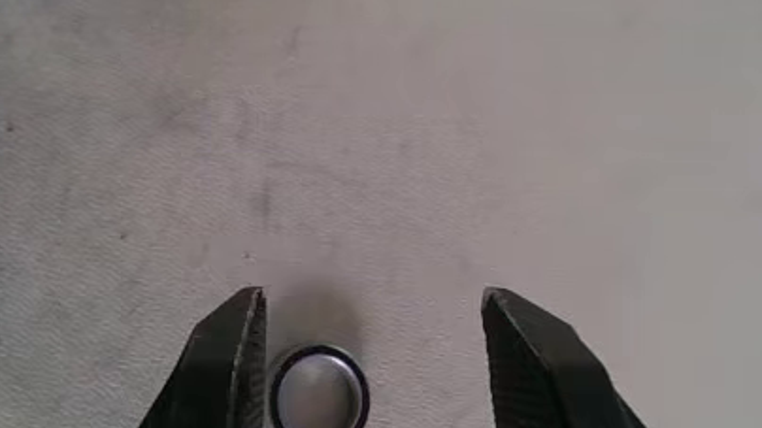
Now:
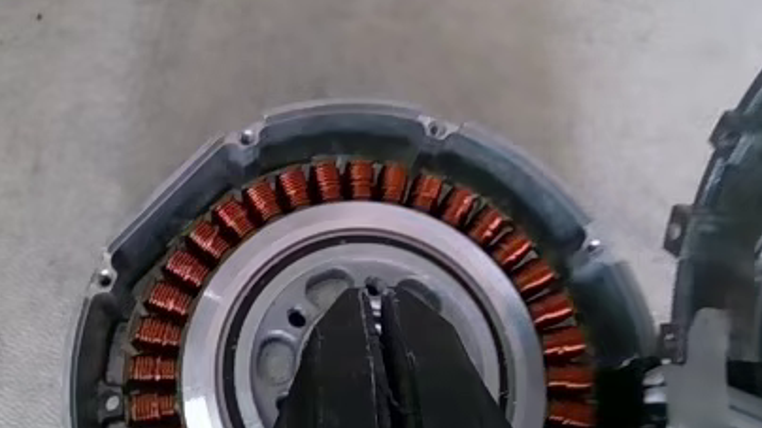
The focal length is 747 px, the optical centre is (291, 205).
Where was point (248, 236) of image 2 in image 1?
moved
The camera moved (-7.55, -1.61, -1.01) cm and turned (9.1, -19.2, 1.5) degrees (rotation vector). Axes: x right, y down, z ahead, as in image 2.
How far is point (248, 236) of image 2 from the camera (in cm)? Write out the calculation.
In image 1: it moved, so can't triangulate
Depth by eye ≈ 10.9 cm
